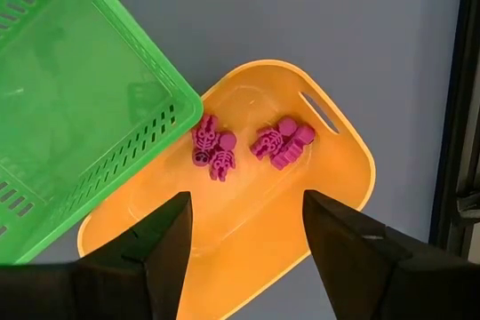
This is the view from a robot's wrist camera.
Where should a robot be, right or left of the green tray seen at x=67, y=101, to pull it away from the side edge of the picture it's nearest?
right

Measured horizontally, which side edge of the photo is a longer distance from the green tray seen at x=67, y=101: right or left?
right

